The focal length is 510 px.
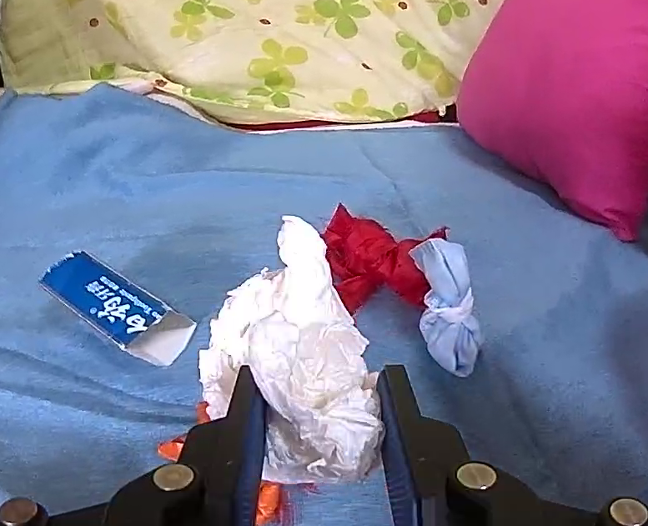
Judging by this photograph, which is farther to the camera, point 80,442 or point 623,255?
point 623,255

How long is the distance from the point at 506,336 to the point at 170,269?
0.856 feet

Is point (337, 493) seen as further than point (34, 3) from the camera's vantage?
No

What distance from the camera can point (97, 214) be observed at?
19.03 inches

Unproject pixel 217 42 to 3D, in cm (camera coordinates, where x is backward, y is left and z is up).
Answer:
(-77.3, 17.4, 36.0)

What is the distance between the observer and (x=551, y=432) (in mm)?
260

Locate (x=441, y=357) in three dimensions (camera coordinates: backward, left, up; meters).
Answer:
(-0.293, -0.069, -0.056)

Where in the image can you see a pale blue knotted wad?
[451, 320]

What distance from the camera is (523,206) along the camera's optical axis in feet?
1.636

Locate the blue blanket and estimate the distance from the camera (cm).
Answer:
(67, 428), 26.3 cm

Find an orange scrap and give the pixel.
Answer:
[268, 503]

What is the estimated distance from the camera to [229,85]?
2.540ft

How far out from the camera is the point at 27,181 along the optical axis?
20.20 inches

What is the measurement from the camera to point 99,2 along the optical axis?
0.728 m

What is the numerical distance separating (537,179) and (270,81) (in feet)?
1.493

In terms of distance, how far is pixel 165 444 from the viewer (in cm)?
23.9

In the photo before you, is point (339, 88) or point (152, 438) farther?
point (339, 88)

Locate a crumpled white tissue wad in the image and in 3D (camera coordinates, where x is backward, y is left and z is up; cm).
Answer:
(297,353), at (-11.8, 0.6, -2.1)

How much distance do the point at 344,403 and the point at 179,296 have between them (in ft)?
0.936

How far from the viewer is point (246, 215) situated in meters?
0.481

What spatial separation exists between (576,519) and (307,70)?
2.696ft
